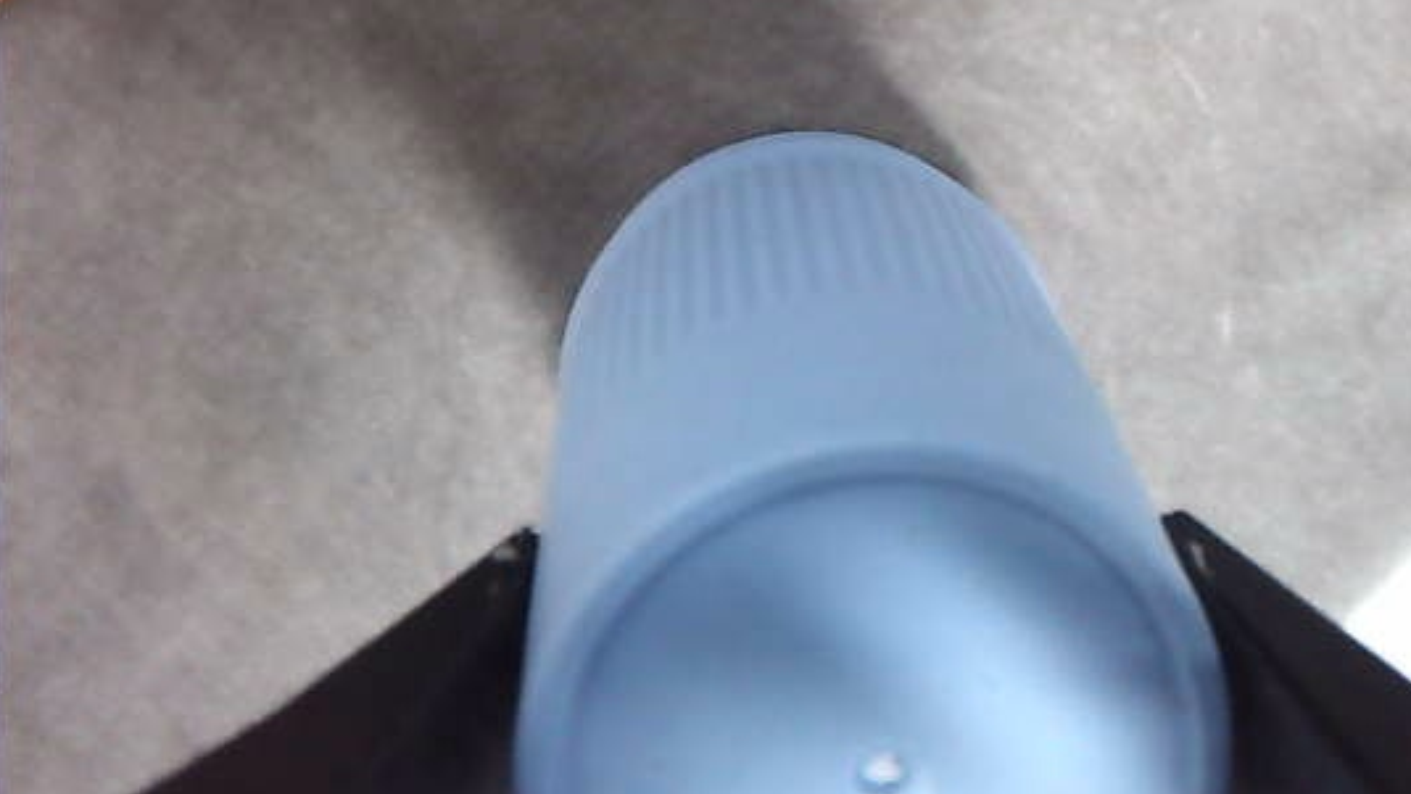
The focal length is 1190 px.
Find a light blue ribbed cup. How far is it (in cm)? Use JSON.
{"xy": [869, 647], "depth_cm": 9.2}
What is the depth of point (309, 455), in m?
0.213
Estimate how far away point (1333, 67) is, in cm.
22.2
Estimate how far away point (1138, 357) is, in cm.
22.8
